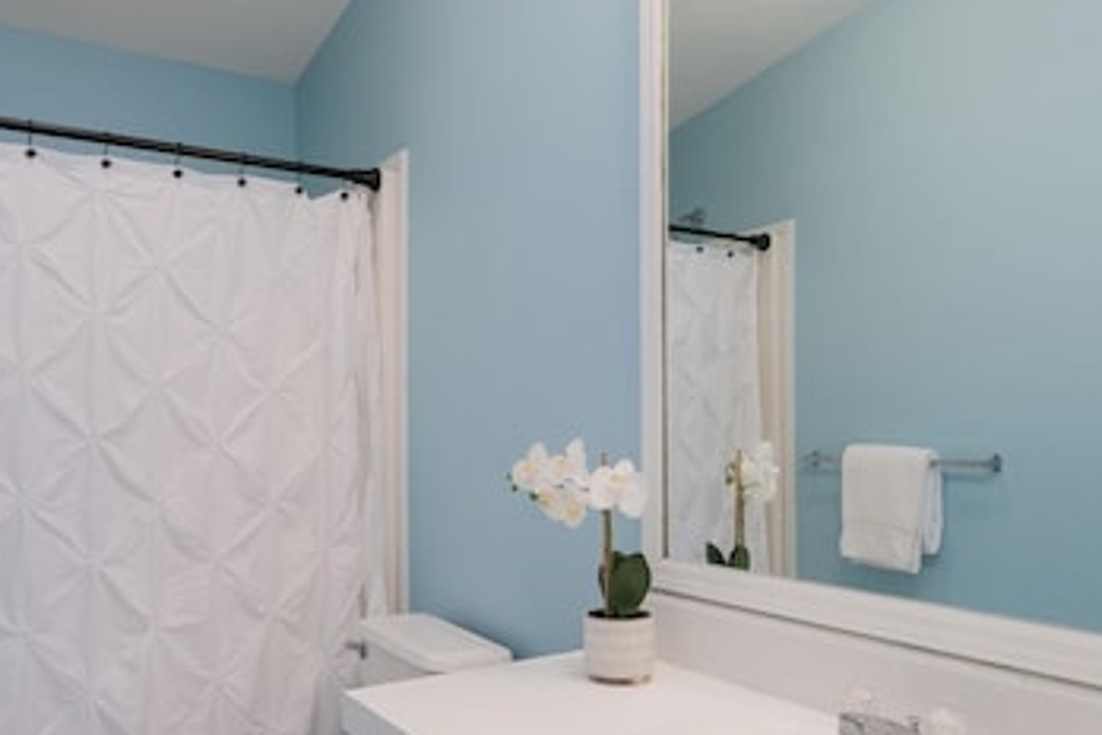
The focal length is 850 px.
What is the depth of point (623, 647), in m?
1.234
